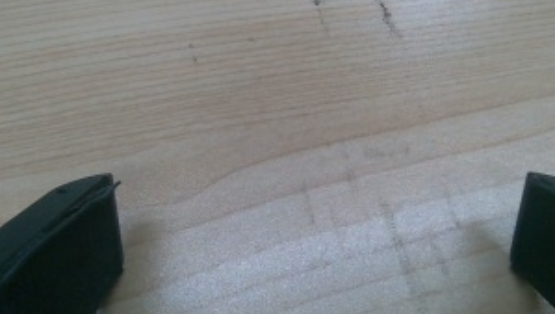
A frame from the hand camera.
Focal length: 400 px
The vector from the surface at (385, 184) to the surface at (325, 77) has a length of 4cm.
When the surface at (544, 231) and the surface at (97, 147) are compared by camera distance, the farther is the surface at (97, 147).
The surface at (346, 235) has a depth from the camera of 10cm.
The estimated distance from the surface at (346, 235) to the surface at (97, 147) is 7cm.
